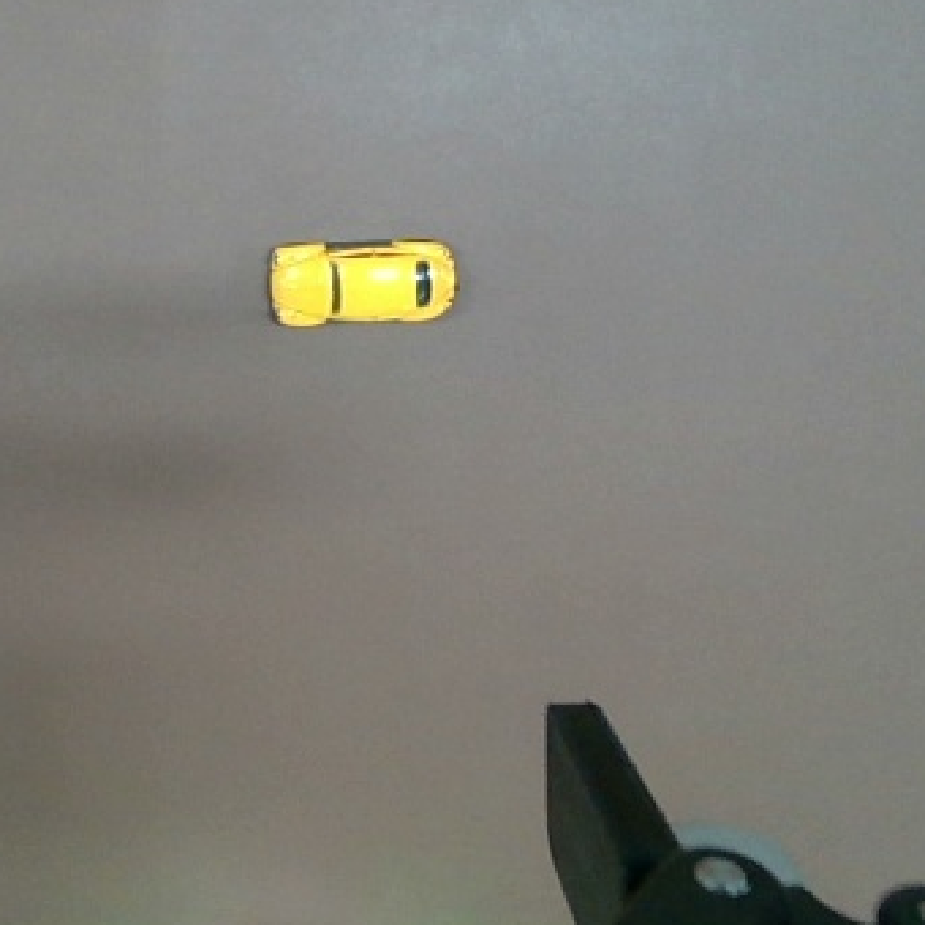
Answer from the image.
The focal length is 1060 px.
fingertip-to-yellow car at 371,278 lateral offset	Right: 4.9 cm.
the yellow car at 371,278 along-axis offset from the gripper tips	42.5 cm.
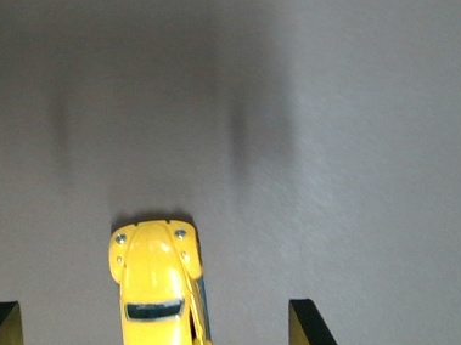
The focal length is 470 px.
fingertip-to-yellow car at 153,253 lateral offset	Left: 0.5 cm.
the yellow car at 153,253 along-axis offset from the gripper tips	5.7 cm.
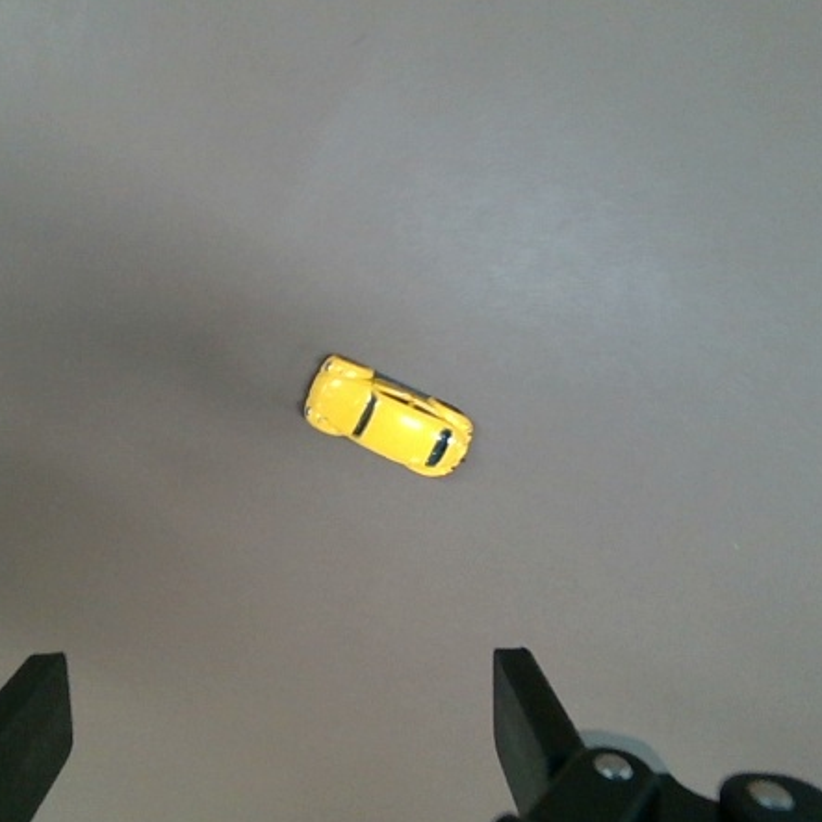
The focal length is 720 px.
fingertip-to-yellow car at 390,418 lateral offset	Right: 4.8 cm.
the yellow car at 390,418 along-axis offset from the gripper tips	26.0 cm.
